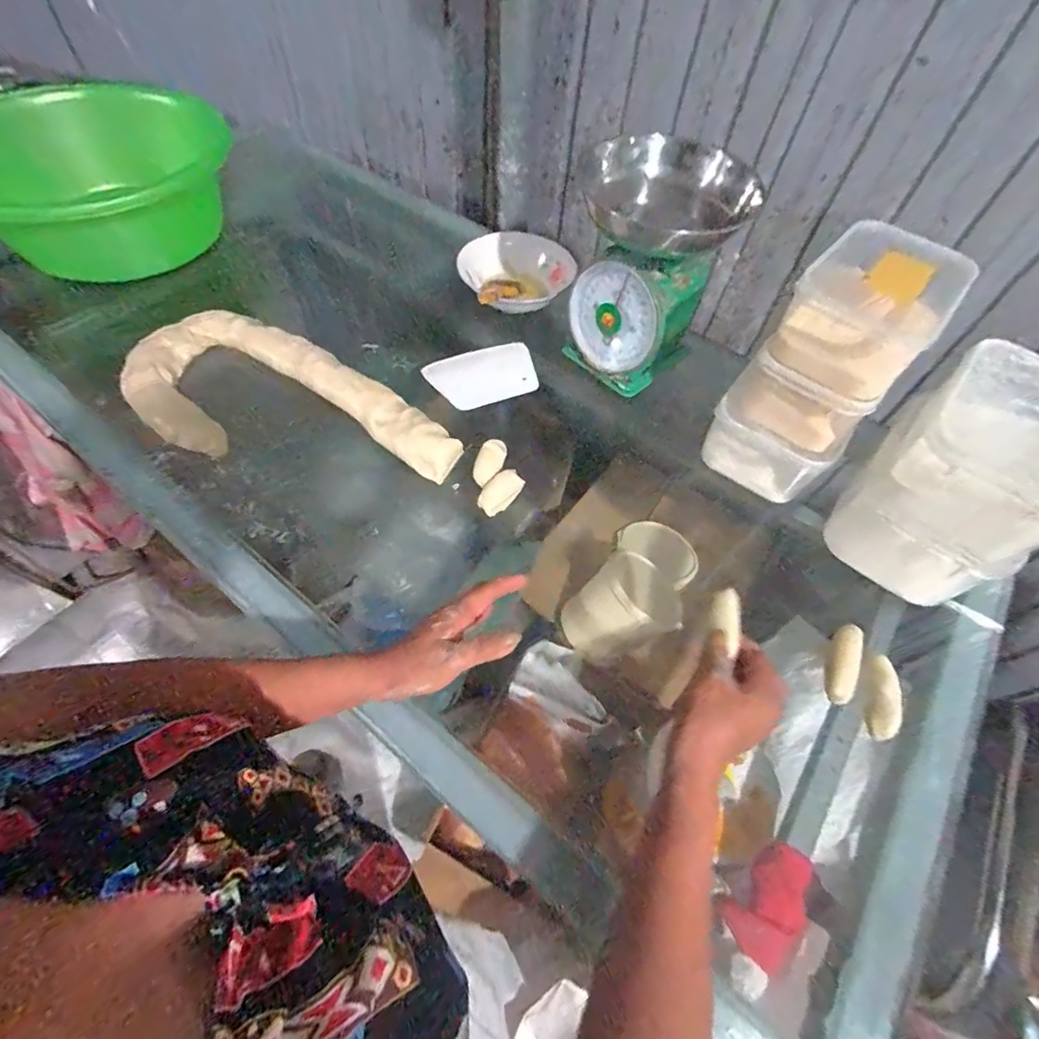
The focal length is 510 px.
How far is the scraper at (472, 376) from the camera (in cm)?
69.1
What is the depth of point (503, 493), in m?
0.55
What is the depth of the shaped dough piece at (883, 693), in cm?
46.4
